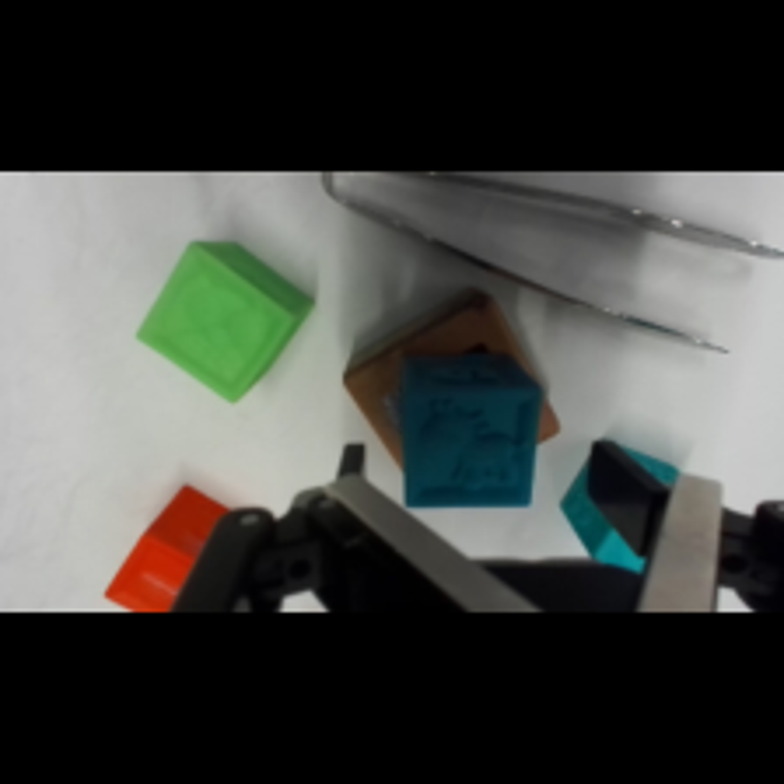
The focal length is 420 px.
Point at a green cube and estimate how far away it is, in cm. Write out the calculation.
Position in the image: (225, 316)
Opposite edges: (170, 280), (277, 353)
Size in the image = √((277 - 170)² + (353 - 280)²) = 130 px
Physical size ≈ 5.6 cm
Distance from the camera = focal length · physical size / size in the image = 420 · 5.6 / 130 = 18.1 cm
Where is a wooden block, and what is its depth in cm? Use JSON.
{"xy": [470, 323], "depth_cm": 20.3}
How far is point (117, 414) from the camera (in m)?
0.264
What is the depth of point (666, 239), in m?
0.224
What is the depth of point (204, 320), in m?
0.195
